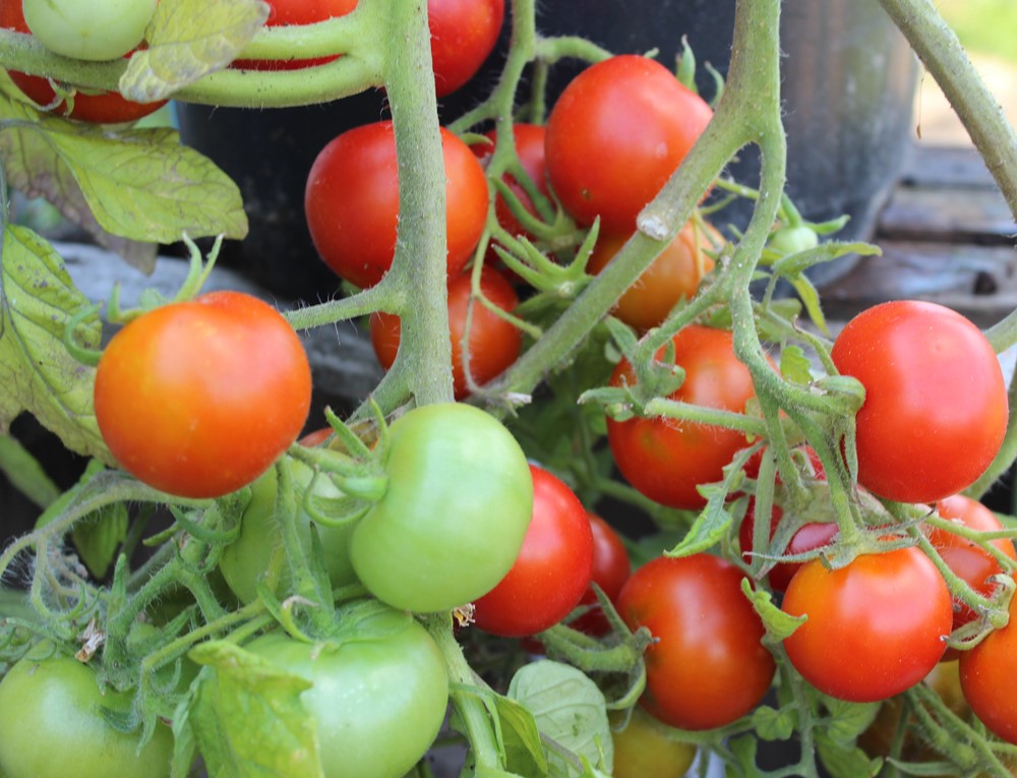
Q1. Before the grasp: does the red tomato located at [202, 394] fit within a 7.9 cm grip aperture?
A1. yes

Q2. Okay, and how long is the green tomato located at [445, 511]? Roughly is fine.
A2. approx. 5 cm

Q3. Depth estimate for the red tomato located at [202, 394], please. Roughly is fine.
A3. approx. 36 cm

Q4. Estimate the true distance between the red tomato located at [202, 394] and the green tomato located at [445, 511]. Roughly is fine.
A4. approx. 6 cm

